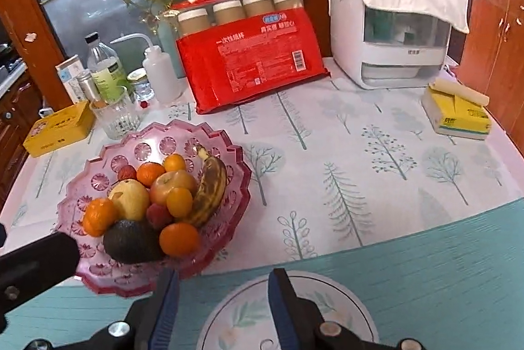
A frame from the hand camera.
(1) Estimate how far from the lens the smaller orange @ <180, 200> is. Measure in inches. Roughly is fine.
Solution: 13 in
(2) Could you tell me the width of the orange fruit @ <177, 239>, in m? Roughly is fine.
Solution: 0.05 m
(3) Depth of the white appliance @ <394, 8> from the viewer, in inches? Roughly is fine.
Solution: 13 in
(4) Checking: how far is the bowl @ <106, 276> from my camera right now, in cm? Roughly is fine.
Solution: 30 cm
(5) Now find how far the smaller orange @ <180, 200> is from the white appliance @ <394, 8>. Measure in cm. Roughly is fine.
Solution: 47 cm
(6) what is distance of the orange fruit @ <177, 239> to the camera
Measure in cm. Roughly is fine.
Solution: 30 cm
